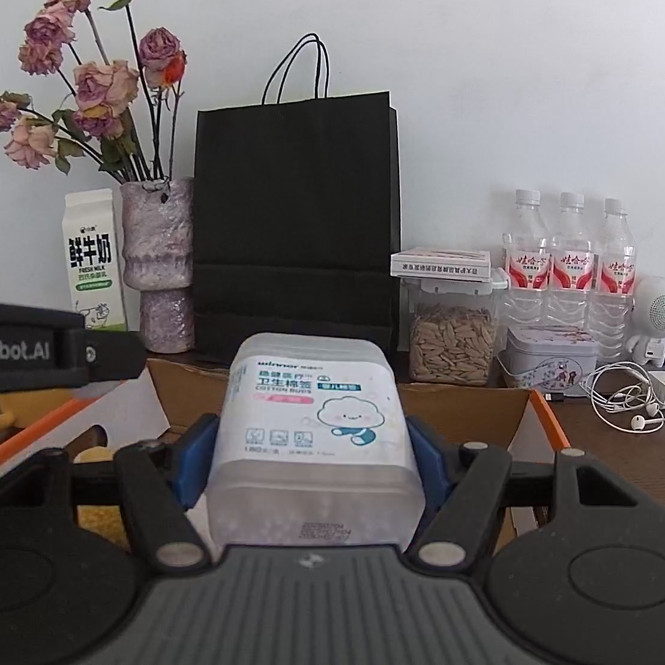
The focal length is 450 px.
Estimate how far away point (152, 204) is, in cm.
54.0
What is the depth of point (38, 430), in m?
0.249
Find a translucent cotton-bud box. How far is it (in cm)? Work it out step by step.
Position in the image: (315, 425)
Edges: (216, 440), (409, 441)
Apparent span = √((409 - 216)² + (441 - 440)²) = 193 px
Real span ≈ 5.3 cm
Depth = focal length · real span / apparent span = 450 · 5.3 / 193 = 12.4 cm
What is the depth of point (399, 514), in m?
0.108
